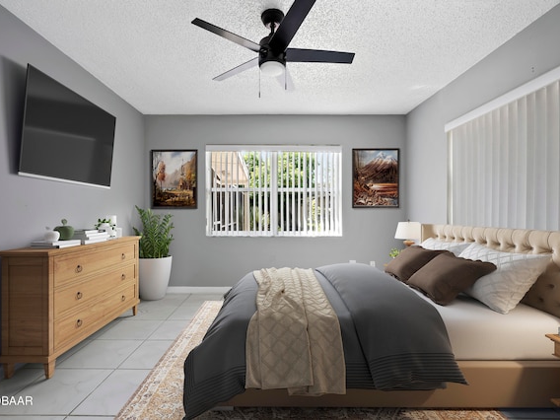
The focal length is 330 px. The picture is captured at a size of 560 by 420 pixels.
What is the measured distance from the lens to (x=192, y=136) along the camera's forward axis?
196 inches

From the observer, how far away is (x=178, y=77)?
3571mm

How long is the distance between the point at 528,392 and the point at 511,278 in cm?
67

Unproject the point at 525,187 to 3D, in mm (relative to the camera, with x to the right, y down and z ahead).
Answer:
(1938, -176, 2665)

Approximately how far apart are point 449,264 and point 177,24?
278 centimetres

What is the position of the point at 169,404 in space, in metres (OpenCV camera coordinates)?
(-0.69, 1.22, 2.02)

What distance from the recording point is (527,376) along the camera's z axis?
198cm

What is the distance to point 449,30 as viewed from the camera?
2.72m

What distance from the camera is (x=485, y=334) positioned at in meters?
1.98

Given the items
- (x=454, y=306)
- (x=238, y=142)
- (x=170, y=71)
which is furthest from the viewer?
(x=238, y=142)

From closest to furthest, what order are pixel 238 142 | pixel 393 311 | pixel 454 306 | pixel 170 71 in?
pixel 393 311 → pixel 454 306 → pixel 170 71 → pixel 238 142

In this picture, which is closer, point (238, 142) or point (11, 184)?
point (11, 184)

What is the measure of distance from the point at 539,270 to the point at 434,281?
64 centimetres

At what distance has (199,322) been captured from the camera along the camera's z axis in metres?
3.53

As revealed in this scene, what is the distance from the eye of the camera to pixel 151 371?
2.46m

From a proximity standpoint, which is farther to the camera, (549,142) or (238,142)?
(238,142)

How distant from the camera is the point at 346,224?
5.05 m

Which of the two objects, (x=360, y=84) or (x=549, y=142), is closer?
(x=549, y=142)

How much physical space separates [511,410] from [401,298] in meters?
0.93

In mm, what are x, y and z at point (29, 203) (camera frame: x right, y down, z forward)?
(-2046, -52, 2602)

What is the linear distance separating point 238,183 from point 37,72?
288 cm

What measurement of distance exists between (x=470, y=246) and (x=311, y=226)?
248 centimetres

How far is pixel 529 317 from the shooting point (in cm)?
208
